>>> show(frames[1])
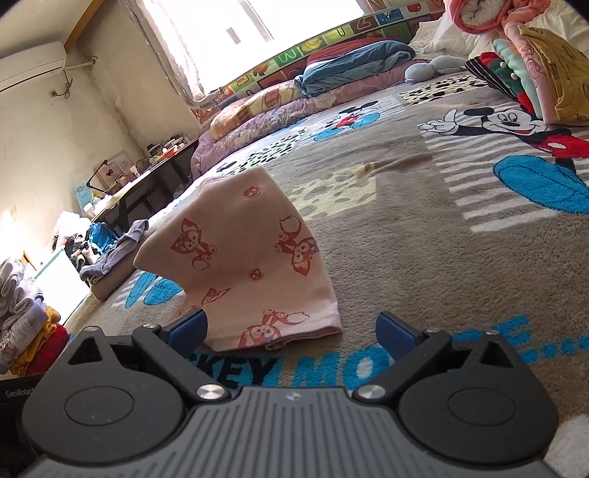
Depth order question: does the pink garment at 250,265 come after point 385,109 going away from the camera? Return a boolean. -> False
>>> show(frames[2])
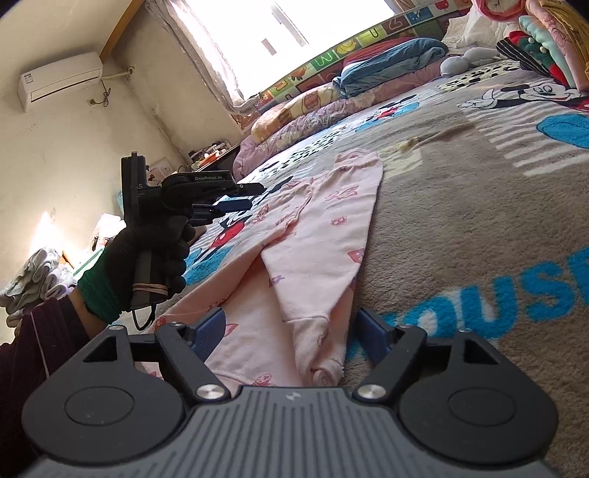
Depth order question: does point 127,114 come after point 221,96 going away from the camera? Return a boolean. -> True
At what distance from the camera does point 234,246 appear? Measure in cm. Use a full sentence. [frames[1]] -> The scene depth at point 234,246 is 24.5 centimetres.
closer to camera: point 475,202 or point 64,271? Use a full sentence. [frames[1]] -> Looking at point 475,202 and point 64,271, what sits nearer the lens is point 475,202.
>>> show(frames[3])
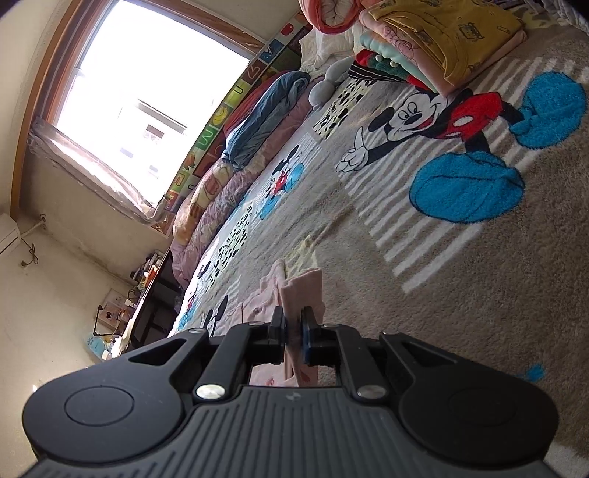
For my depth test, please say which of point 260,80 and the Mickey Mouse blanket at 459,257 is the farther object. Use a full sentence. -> Comparing the Mickey Mouse blanket at 459,257 and point 260,80, the more distant object is point 260,80.
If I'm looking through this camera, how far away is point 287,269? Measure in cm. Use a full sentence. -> Point 287,269 is at a depth of 41.9 centimetres.
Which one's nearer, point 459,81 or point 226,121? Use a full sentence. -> Of point 459,81 and point 226,121, the lower depth value goes to point 459,81.
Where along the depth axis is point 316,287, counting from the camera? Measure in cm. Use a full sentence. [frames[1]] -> The distance from the camera to point 316,287 comes out to 20.7 centimetres.
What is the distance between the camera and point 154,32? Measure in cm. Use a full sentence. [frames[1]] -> Point 154,32 appears at a camera distance of 127.3 centimetres.
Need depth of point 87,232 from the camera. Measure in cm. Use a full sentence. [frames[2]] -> Point 87,232 appears at a camera distance of 152.5 centimetres.
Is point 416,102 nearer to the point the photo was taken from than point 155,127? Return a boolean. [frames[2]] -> True
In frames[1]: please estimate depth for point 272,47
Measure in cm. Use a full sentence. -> From the lens, point 272,47 is about 145.3 centimetres away.
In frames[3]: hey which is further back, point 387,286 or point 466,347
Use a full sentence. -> In terms of distance to the camera, between point 387,286 and point 466,347 the larger belongs to point 387,286.
